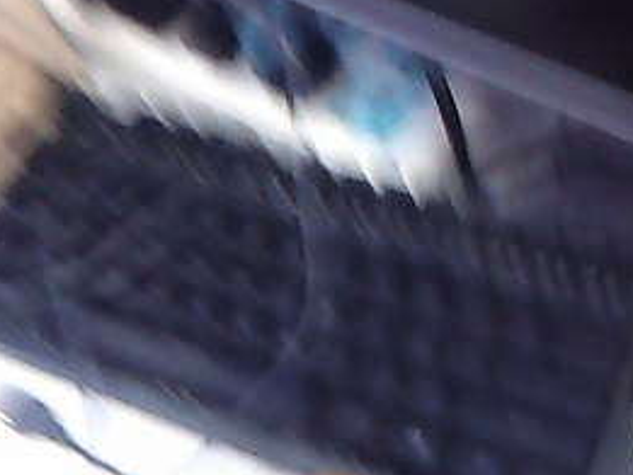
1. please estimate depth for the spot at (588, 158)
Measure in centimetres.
48.0
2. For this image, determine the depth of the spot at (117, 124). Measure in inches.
19.7
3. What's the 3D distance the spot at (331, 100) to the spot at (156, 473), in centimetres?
18.9
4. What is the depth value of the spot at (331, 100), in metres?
0.513
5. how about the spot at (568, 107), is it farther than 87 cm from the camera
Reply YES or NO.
NO
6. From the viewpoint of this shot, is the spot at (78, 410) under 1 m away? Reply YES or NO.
YES
